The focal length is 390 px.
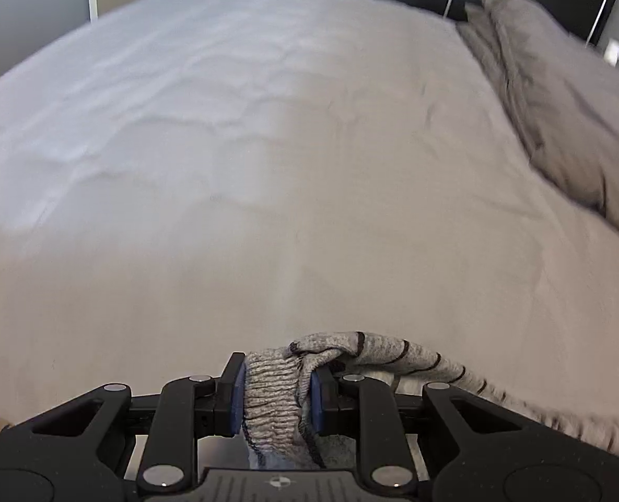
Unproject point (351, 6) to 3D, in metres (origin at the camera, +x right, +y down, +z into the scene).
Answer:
(0.133, -0.700, 0.958)

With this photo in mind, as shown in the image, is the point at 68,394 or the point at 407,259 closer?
the point at 68,394

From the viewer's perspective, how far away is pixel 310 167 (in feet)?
1.339

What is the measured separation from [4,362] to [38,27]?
5.570 ft

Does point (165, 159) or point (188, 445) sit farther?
point (165, 159)

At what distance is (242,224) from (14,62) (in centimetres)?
160.3

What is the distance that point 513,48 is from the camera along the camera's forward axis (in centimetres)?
73.4

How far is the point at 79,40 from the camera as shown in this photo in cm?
55.8

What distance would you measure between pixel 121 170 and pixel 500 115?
645mm

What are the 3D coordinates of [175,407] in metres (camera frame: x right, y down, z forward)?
(-0.031, 0.036, 0.081)

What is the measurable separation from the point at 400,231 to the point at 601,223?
1.321 ft

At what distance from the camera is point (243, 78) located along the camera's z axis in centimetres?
52.1

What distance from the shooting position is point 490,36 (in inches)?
33.69

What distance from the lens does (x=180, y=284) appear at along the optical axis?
28.5 centimetres

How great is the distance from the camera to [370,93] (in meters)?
0.564

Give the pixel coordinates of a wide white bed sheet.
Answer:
(199, 156)

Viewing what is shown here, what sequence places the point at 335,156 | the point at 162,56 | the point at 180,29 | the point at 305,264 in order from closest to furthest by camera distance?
the point at 305,264, the point at 335,156, the point at 162,56, the point at 180,29

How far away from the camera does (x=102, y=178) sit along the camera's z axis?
341 millimetres
